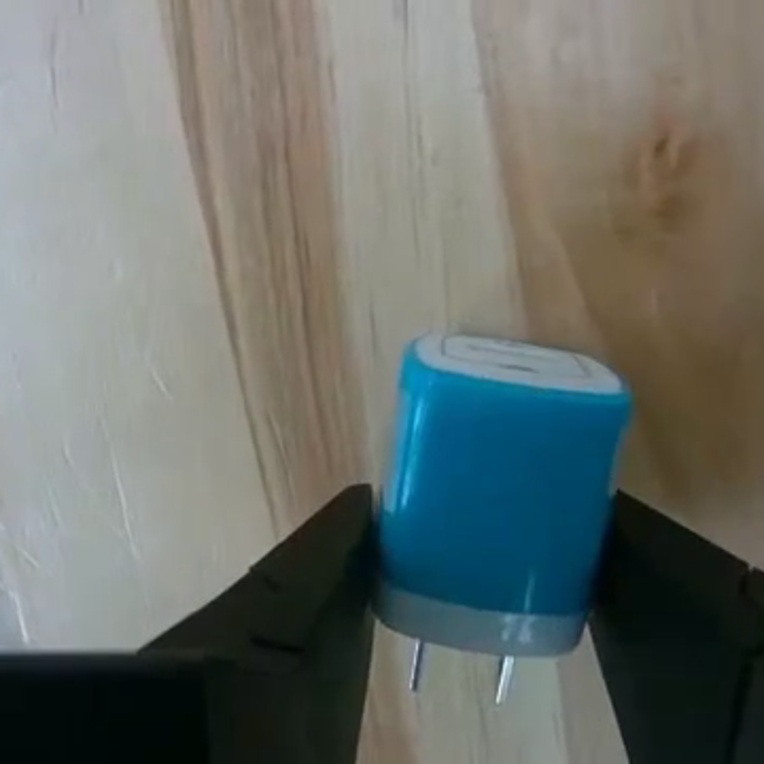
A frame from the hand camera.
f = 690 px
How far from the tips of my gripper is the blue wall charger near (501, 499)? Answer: approximately 3.3 centimetres
